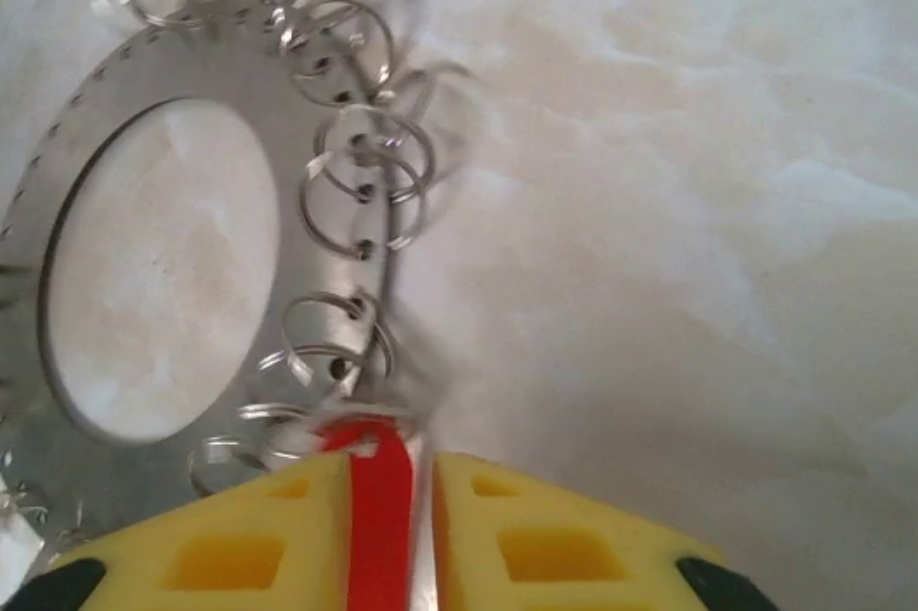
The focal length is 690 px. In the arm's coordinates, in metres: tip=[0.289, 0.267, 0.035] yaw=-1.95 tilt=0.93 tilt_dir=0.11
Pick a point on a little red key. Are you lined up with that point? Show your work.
Little red key: at (379, 587)
Going straight down, the gripper lands at: (471, 482)
Offset right in the picture ≈ -0.014 m
Offset up in the picture ≈ -0.016 m
Picture right, in the arm's axes = (cos(yaw), sin(yaw)) = (cos(-1.95), sin(-1.95)) = (-0.370, -0.929)
Picture up, in the arm's axes = (-sin(yaw), cos(yaw)) = (0.929, -0.370)
Move = offset right * picture right + offset up * picture up = -0.014 * (-0.370, -0.929) + (-0.016) * (0.929, -0.370) = (-0.010, 0.019) m
New position = tip + move = (0.289, 0.267) + (-0.010, 0.019) = (0.279, 0.286) m
Distance to move = sqrt((-0.010)^2 + 0.019^2) = 0.021 m
Lined up (within 0.02 m)? 0.021 >= 0.02, so no
